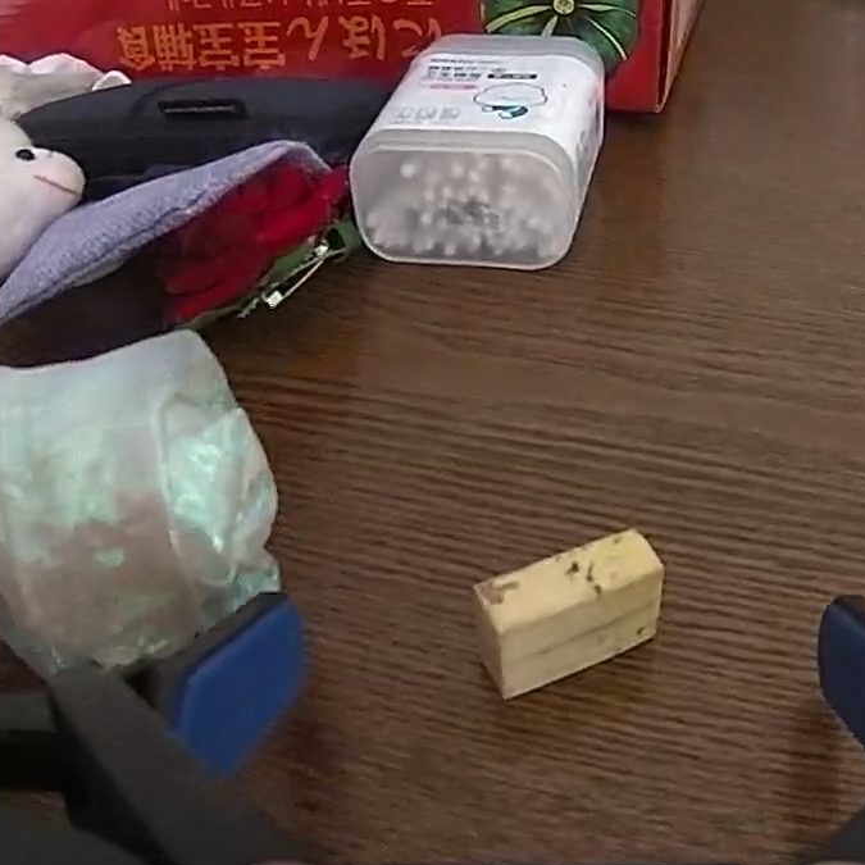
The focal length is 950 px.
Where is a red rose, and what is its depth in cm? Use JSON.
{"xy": [258, 240], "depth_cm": 23.1}
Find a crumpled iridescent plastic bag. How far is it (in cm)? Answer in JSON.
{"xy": [104, 496], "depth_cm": 13.3}
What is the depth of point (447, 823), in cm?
14.3
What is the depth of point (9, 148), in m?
0.254
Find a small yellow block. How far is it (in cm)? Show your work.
Position in the image: (572, 611)
Edge pixels: (480, 646), (664, 576)
Size in pixels = √((664 - 480)² + (646 - 576)²) = 197 px
True size ≈ 3.3 cm
Distance from the camera = focal length · true size / size in pixels = 950 · 3.3 / 197 = 15.9 cm
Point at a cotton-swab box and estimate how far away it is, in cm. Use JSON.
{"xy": [488, 176], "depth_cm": 25.6}
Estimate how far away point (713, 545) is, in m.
0.191
